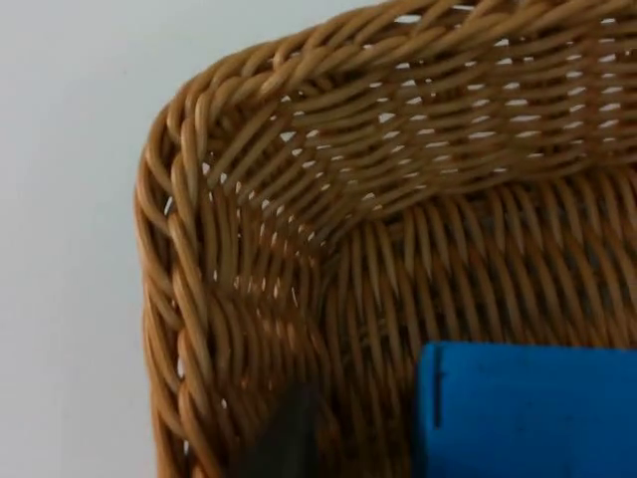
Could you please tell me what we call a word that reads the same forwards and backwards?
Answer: A palindrome.
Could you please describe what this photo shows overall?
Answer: The photo looks down into a brown woven basket with a braided rim, resting against a plain pale background. A bright blue, box-like object sits inside it toward the lower right. A dark, blurry shape is also visible near the bottom edge.
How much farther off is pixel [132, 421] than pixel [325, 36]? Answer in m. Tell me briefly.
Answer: About 0.05 m further away.
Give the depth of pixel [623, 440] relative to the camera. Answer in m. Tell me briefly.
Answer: Depth: 0.11 m.
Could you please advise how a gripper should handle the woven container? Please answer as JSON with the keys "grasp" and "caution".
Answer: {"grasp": "Pinch the thick braided rim with one finger inside and one outside.", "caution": "Use gentle force so the woven strands aren't crushed or snagged, and keep it level so the contents don't slide."}
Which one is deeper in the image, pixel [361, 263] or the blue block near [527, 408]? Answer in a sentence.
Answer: It would be pixel [361, 263].
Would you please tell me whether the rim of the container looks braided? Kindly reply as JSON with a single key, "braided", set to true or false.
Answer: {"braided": true}
